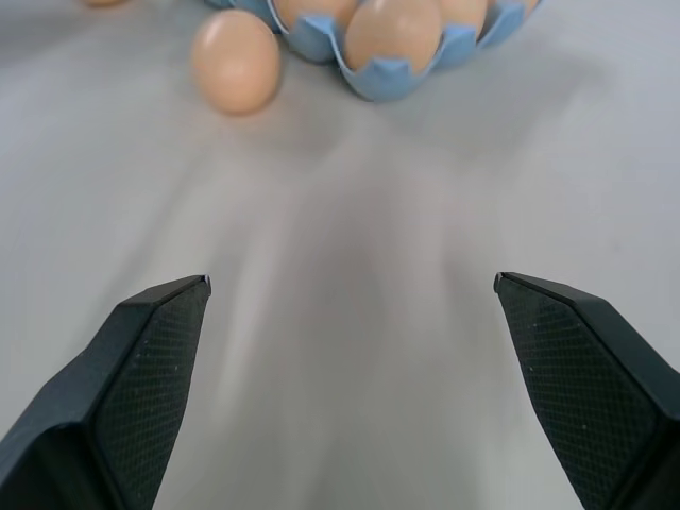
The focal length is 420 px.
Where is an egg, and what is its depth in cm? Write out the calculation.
Location: (390, 29)
Endpoints: (346, 32), (440, 37)
Size in the image = sqrt((440 - 346)**2 + (37 - 32)**2) = 94 px
True size ~ 3.8 cm
Distance = focal length * true size / size in the image = 420 * 3.8 / 94 = 17.0 cm
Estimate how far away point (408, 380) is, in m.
0.12
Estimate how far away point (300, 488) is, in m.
0.11
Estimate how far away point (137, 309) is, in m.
0.07
